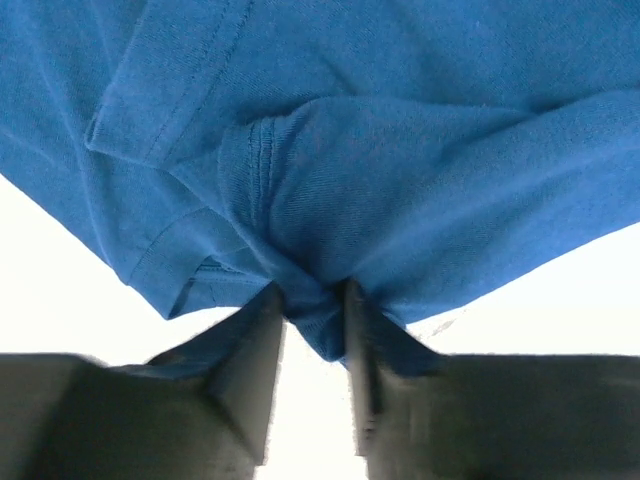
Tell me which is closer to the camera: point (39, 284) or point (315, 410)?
point (39, 284)

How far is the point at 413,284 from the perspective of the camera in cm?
14.3

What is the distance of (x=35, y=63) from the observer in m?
0.134

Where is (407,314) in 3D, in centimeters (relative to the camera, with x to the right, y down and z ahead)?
(3.1, 3.0, 15.2)

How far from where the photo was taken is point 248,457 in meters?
0.086

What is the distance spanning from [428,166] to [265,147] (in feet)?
0.168

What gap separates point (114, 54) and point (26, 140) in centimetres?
5.7

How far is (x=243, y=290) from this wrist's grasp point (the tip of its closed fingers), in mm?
55

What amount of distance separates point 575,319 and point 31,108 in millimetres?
244

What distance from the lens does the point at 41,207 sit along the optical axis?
6.79 inches

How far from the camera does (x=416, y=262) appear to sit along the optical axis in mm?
138

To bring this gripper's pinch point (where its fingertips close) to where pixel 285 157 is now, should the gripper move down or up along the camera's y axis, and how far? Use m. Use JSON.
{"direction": "up", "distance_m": 0.044}

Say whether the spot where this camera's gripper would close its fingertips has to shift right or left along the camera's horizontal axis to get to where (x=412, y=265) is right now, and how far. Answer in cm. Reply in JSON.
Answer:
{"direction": "right", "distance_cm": 3.5}

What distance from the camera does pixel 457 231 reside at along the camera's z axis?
0.431ft

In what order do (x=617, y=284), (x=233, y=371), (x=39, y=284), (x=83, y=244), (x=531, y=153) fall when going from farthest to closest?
(x=39, y=284) > (x=83, y=244) > (x=617, y=284) > (x=531, y=153) > (x=233, y=371)

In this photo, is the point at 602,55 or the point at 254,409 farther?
the point at 602,55

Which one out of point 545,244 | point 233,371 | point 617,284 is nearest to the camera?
point 233,371

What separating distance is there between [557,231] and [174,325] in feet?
0.626

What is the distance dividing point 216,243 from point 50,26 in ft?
0.308

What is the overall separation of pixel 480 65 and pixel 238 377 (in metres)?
0.109

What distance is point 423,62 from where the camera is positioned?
0.119 meters

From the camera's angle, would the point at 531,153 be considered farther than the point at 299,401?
No

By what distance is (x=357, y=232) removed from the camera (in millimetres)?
130

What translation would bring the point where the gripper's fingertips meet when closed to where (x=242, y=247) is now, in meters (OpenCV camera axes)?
(-0.031, -0.014, 0.019)

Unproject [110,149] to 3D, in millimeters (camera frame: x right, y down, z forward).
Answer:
(-73, -30, 131)

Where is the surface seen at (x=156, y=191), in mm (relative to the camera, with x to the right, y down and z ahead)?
(-71, -19, 161)

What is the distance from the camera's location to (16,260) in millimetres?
203
